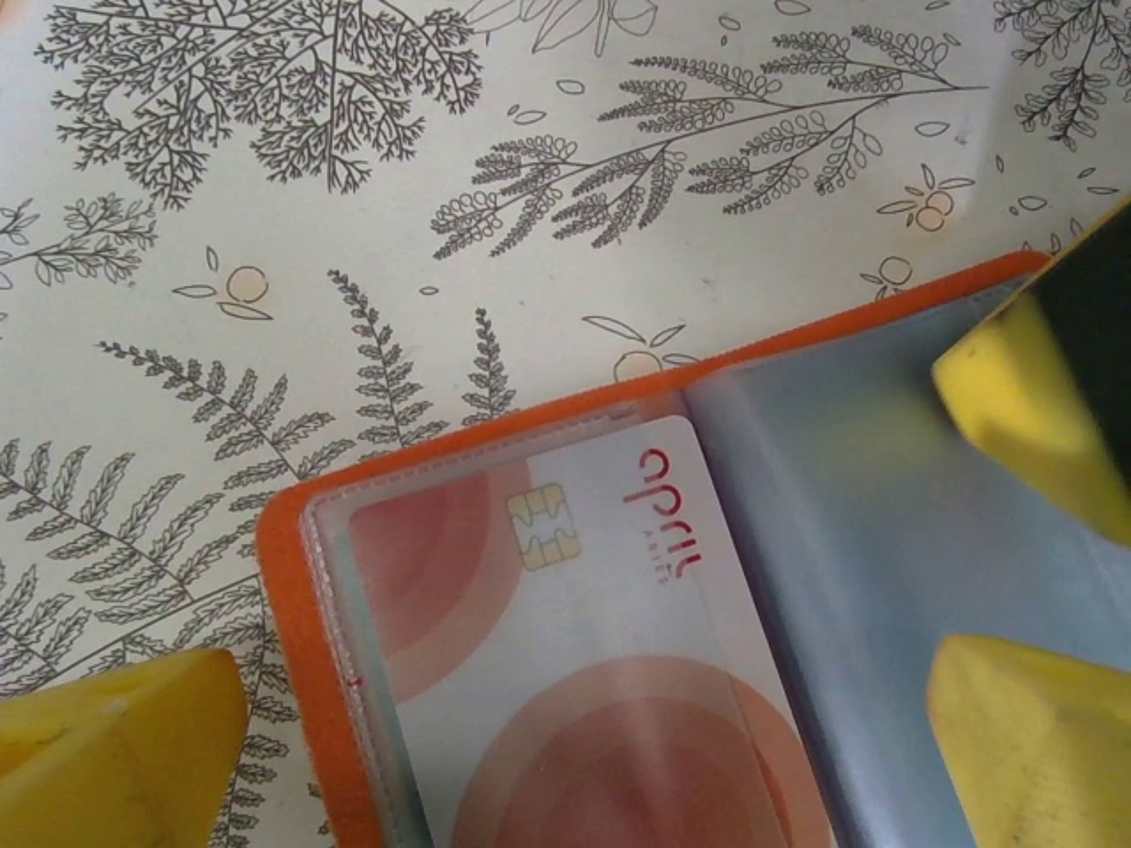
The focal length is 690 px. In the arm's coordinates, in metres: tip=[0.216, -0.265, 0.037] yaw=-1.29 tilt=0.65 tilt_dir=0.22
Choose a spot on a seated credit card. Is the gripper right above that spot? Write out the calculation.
Seated credit card: pixel (584, 619)
Spot straight below the gripper: (581, 667)
Offset right in the image ≈ 0.001 m
Offset up in the image ≈ 0.007 m
Image right, in the arm's axes = (cos(yaw), sin(yaw)) = (cos(-1.29), sin(-1.29)) = (0.277, -0.961)
Image up, in the arm's axes = (-sin(yaw), cos(yaw)) = (0.961, 0.277)
Move = offset right × image right + offset up × image up = 0.001 × (0.277, -0.961) + 0.007 × (0.961, 0.277) = (0.007, 0.001) m
Target = tip + move = (0.216, -0.265) + (0.007, 0.001) = (0.223, -0.264) m
Distance to move = √(0.007² + 0.001²) = 0.007 m
Lined up (within 0.02 m)? 0.007 < 0.02, so yes
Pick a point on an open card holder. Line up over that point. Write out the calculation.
Open card holder: pixel (866, 583)
Spot straight below the gripper: (581, 667)
Offset right in the image ≈ 0.045 m
Offset up in the image ≈ 0.012 m
Image right, in the arm's axes = (cos(yaw), sin(yaw)) = (cos(-1.29), sin(-1.29)) = (0.277, -0.961)
Image up, in the arm's axes = (-sin(yaw), cos(yaw)) = (0.961, 0.277)
Move = offset right × image right + offset up × image up = 0.045 × (0.277, -0.961) + 0.012 × (0.961, 0.277) = (0.024, -0.040) m
Target = tip + move = (0.216, -0.265) + (0.024, -0.040) = (0.240, -0.305) m
Distance to move = √(0.024² + (-0.040)²) = 0.047 m
Lined up before moving (within 0.02 m)? 0.047 ≥ 0.02, so no
